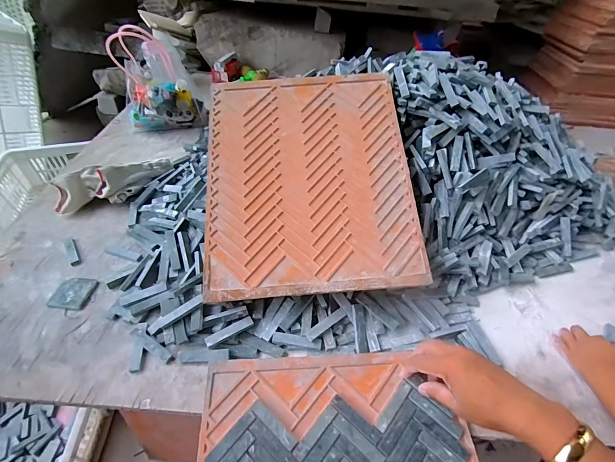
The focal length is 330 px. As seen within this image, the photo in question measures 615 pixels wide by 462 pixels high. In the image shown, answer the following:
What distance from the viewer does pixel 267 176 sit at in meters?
0.486

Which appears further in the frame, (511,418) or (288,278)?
(288,278)

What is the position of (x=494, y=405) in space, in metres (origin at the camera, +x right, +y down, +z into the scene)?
(0.173, 0.161, 0.303)

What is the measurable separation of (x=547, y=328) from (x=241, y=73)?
93.9 cm

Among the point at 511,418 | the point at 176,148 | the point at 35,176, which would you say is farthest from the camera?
the point at 35,176

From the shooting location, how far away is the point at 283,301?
458mm

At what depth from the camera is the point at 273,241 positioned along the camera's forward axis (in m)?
0.455

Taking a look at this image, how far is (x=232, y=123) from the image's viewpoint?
514 mm

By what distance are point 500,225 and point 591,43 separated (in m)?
0.609

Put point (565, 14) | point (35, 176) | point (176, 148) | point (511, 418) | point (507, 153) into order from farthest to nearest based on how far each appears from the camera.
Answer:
point (35, 176) > point (565, 14) > point (176, 148) > point (507, 153) > point (511, 418)

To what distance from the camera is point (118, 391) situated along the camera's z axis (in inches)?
15.21

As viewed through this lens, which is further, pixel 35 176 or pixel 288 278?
pixel 35 176

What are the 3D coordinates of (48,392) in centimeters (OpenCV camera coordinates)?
(-29.7, 18.5, 37.7)

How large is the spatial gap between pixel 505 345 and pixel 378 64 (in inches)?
19.36

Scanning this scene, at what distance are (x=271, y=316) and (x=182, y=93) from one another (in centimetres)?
55.8

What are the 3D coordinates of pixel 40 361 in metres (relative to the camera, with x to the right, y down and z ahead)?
(-0.325, 0.158, 0.400)

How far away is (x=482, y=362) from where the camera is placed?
13.22 inches

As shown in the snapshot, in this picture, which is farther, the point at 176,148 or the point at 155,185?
the point at 176,148

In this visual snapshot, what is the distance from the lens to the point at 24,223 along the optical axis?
54.6 cm

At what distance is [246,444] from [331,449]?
93 millimetres

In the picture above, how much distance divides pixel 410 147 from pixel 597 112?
0.731 meters

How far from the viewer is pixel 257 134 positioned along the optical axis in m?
0.509

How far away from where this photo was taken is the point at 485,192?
52.7 centimetres
